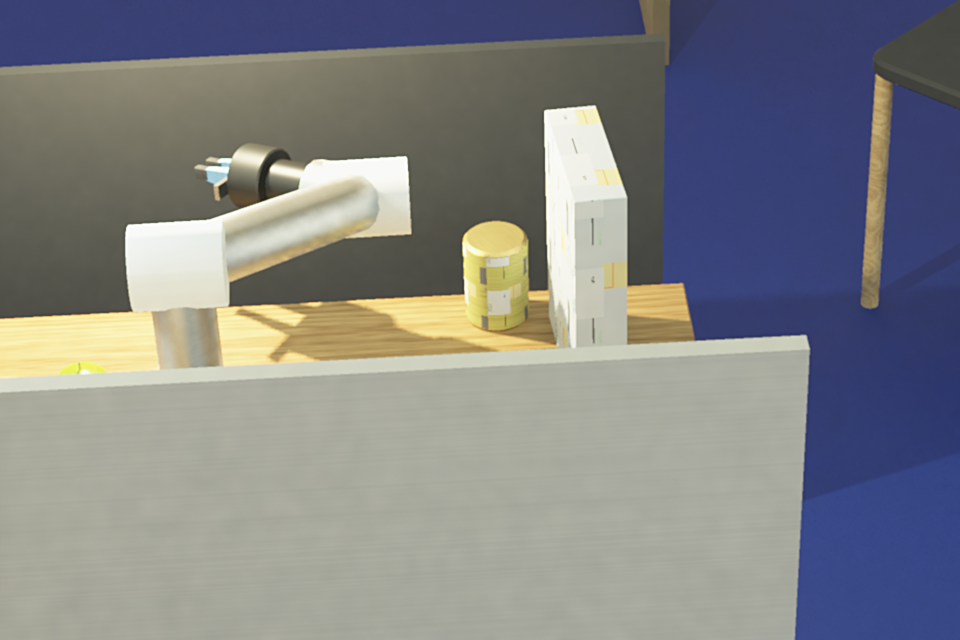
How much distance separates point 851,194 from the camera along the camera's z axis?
4444 millimetres

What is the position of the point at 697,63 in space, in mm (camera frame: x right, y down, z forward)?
(415, -489, 4843)

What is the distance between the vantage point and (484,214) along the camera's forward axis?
3346 mm

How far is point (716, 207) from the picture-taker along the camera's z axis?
4424 mm

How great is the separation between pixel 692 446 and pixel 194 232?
59.5cm

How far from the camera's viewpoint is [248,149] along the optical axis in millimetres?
2895

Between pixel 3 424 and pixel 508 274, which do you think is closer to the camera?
pixel 3 424

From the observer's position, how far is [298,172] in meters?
2.86

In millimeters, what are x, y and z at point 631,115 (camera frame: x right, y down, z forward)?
(195, -263, 3270)

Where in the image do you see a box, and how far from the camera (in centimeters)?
[585, 232], 269.2 centimeters

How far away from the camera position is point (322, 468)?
2166 millimetres

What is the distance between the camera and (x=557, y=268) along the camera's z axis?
286.2cm

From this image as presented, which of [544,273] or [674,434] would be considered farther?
[544,273]

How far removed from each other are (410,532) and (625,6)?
9.723 ft

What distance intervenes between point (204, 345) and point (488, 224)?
51.4 centimetres

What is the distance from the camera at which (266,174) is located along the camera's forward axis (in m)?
2.88

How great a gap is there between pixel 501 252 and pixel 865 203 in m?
1.65
